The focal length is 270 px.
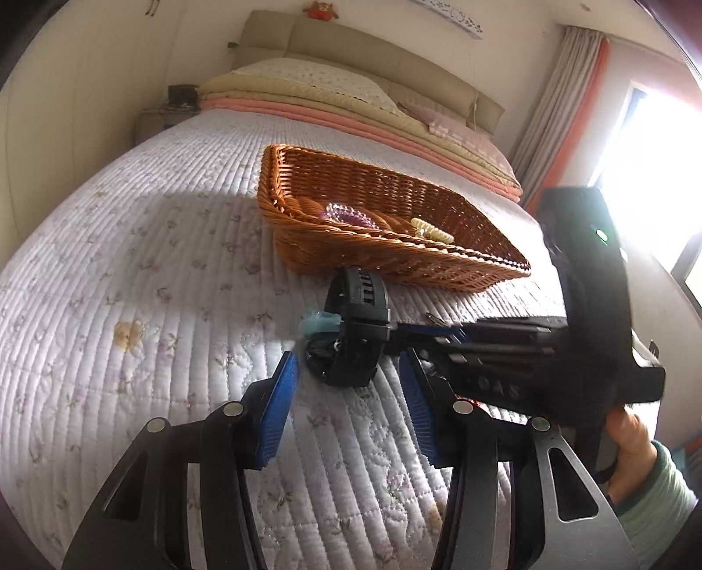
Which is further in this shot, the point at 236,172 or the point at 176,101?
the point at 176,101

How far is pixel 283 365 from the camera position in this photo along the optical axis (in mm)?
107

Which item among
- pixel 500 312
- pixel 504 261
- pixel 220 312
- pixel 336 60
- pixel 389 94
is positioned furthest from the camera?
pixel 389 94

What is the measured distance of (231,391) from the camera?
0.414ft

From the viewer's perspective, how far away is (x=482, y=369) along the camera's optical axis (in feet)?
0.32

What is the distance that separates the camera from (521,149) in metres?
1.78

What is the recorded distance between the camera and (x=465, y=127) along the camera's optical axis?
122.6 cm

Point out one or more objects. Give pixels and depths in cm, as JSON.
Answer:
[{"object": "black watch", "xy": [356, 333], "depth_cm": 12.9}, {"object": "light blue tag", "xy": [318, 322], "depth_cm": 16.3}, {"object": "basket", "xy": [395, 259], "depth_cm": 19.7}]

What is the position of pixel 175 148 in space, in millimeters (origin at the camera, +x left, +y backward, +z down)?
(303, -347, -246)

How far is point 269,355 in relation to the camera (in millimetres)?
152

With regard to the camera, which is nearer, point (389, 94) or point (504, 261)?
point (504, 261)

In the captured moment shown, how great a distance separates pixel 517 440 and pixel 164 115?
5.726ft

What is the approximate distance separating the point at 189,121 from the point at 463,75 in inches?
74.06

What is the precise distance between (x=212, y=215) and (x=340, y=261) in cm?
14.3

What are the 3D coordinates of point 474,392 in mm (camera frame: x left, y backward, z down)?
(-52, -100, 43)

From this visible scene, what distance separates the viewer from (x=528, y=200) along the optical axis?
5.802 feet

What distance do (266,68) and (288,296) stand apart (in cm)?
110.5

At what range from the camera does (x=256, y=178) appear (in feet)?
1.08
